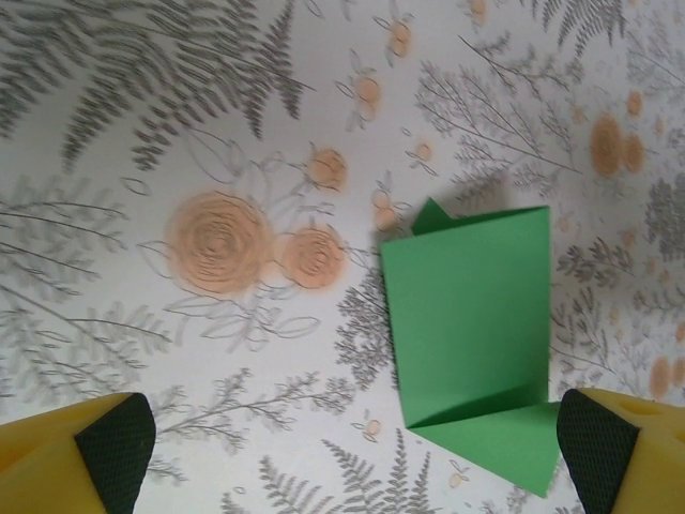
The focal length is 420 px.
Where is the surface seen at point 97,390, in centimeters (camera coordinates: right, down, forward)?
(-8.6, 4.6, 14.3)

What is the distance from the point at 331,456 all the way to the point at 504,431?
10.1 cm

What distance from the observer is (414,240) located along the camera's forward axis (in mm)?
198

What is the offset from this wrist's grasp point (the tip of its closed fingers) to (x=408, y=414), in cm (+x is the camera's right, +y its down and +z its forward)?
(3.0, 4.7, 12.2)

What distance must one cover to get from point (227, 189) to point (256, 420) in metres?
0.096

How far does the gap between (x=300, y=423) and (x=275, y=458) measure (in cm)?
1.7

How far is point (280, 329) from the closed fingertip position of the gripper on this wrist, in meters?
0.089

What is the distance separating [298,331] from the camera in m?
0.182

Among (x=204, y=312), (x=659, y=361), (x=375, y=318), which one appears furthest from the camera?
(x=659, y=361)

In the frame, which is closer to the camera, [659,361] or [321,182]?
[321,182]

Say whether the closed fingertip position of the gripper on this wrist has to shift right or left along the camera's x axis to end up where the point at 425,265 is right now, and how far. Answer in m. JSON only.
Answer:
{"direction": "right", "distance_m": 0.037}

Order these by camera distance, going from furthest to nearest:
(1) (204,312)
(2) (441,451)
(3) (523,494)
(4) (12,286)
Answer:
(3) (523,494), (2) (441,451), (1) (204,312), (4) (12,286)

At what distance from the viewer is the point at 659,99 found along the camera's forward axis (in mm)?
347

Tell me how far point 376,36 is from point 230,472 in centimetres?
20.3

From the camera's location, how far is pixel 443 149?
222 millimetres

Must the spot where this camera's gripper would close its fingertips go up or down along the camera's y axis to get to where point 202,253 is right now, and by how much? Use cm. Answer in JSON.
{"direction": "up", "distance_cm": 3.6}

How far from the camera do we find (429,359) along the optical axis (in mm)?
213

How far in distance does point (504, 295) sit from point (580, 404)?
0.137 metres

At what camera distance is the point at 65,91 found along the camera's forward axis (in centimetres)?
13.4

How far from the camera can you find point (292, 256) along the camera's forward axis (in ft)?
0.587

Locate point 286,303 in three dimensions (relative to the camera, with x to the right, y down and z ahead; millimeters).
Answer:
(-26, 20, 178)

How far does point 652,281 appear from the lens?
355 mm

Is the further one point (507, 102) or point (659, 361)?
point (659, 361)

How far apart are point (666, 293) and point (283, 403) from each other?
37.0 cm

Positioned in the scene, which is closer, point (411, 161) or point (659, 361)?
point (411, 161)

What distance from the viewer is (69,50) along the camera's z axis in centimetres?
13.4

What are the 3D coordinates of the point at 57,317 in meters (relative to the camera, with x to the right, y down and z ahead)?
(-0.095, 0.020, 0.136)
